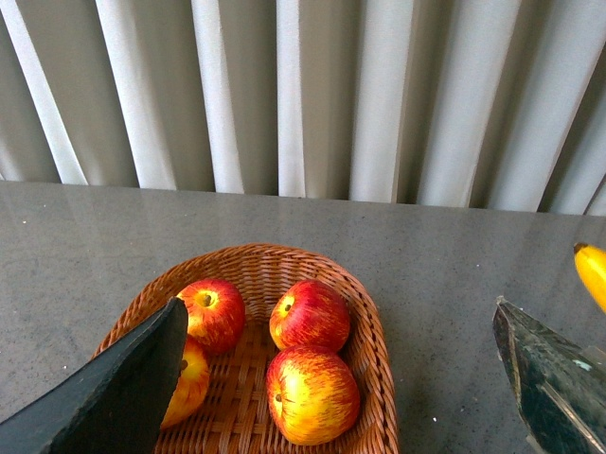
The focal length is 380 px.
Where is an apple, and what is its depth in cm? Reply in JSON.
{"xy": [310, 316], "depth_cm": 32.3}
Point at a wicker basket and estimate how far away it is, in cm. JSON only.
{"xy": [232, 423], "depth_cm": 31.0}
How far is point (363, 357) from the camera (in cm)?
32.1
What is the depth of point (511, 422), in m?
0.332
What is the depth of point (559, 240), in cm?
59.1
